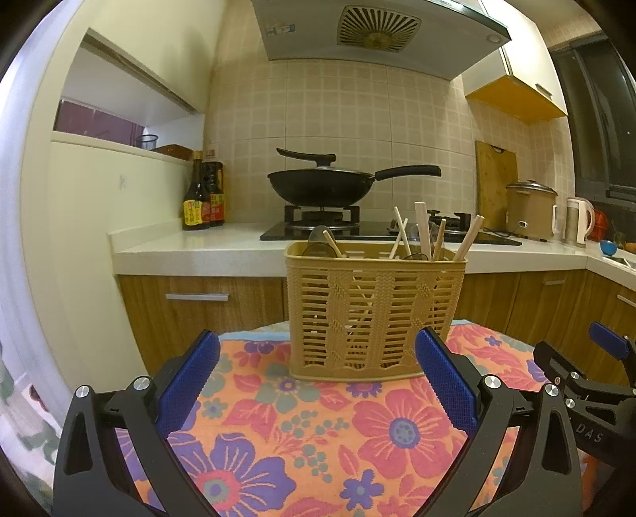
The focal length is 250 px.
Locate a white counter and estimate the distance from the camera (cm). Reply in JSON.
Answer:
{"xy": [190, 248], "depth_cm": 43.4}

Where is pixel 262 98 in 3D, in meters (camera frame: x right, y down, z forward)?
(-0.242, -0.721, 0.865)

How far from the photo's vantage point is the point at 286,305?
464mm

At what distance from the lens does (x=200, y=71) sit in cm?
69.3

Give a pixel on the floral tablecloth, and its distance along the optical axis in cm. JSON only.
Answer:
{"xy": [301, 433], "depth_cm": 18.5}

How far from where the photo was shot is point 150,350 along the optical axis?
0.485 meters

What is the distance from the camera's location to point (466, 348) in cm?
29.9

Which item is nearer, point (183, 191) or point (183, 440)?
point (183, 440)

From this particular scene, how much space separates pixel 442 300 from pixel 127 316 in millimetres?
645

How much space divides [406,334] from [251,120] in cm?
101.9

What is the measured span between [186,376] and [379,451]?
18.4cm

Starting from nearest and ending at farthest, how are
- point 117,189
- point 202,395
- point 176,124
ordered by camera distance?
point 202,395 < point 117,189 < point 176,124

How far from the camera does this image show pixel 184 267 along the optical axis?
0.423 m

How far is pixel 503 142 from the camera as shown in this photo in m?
0.932

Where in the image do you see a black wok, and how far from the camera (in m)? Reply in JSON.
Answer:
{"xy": [322, 184], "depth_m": 0.595}

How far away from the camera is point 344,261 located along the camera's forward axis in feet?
0.711

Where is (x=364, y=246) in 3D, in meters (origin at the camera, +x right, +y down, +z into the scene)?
(0.055, -0.021, 0.286)

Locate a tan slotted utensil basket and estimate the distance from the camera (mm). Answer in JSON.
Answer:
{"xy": [373, 313], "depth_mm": 232}

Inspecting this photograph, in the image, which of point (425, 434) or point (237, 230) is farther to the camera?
point (237, 230)

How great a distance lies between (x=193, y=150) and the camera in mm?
818

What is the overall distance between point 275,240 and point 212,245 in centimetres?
13.4
